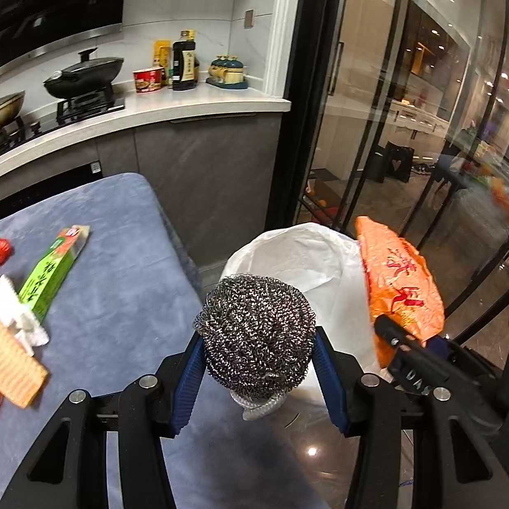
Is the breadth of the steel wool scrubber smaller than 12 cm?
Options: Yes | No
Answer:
Yes
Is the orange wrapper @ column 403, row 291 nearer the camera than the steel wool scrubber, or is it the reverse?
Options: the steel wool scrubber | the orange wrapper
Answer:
the steel wool scrubber
